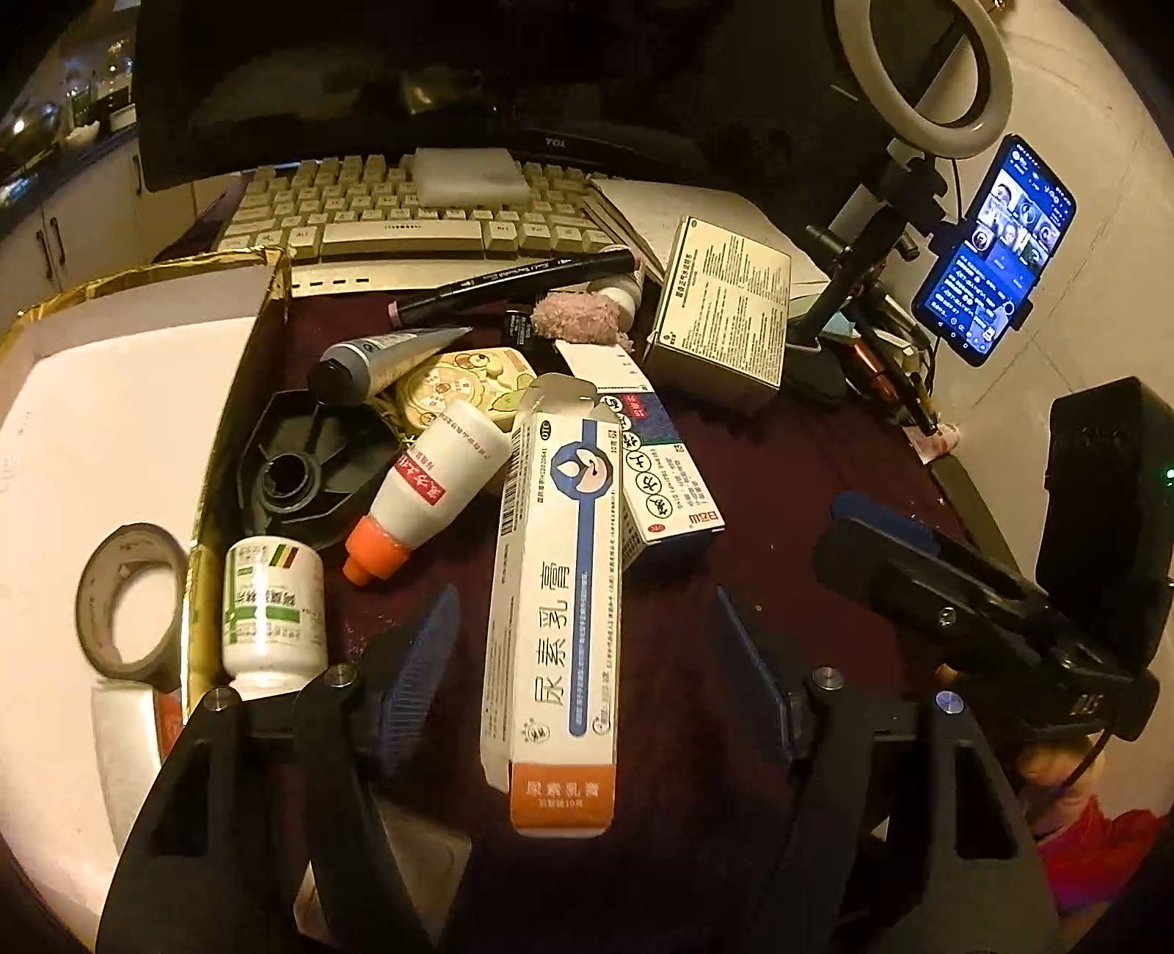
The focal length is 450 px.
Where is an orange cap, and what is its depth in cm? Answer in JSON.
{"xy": [377, 550], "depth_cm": 13.1}
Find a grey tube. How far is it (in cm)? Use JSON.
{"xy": [382, 359], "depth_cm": 14.5}
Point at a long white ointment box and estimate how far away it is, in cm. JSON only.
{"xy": [555, 610], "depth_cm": 12.1}
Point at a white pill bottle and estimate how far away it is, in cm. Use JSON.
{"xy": [272, 610], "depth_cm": 9.7}
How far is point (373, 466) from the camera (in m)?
0.145
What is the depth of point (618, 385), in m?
0.185
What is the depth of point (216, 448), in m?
0.107
